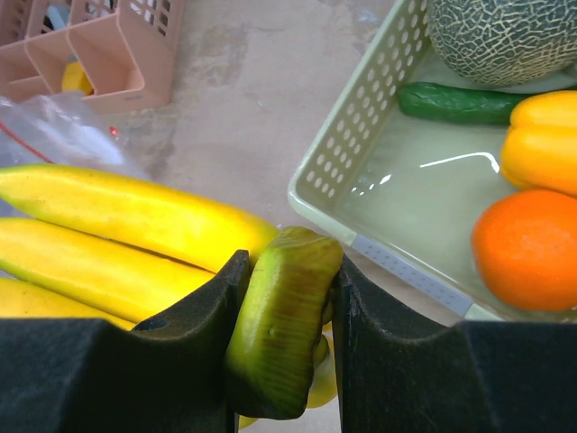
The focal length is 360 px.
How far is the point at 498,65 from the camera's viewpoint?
0.23 m

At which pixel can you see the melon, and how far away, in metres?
(505, 36), 0.210 metres

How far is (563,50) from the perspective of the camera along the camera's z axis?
0.692 ft

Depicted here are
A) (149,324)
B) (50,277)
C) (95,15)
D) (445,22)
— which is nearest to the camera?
(149,324)

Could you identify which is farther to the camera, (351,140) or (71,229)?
(351,140)

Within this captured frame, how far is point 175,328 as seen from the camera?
71mm

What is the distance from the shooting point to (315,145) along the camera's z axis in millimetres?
259

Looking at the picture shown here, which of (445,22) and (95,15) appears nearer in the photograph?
(445,22)

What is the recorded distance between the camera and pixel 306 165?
26.0cm

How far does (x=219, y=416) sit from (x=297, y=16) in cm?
41.3

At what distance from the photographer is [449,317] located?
0.921ft

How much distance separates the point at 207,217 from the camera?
0.17m

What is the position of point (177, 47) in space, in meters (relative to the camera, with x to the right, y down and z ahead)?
(-0.152, -0.225, 0.455)

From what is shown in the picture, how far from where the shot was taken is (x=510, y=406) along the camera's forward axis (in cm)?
3.1

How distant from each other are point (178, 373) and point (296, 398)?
0.05 metres

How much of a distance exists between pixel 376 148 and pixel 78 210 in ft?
0.81

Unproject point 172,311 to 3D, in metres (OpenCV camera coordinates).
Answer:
(-0.029, 0.022, 0.084)

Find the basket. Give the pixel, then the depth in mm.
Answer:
(361, 171), 327 mm

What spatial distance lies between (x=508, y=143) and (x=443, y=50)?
8.1cm
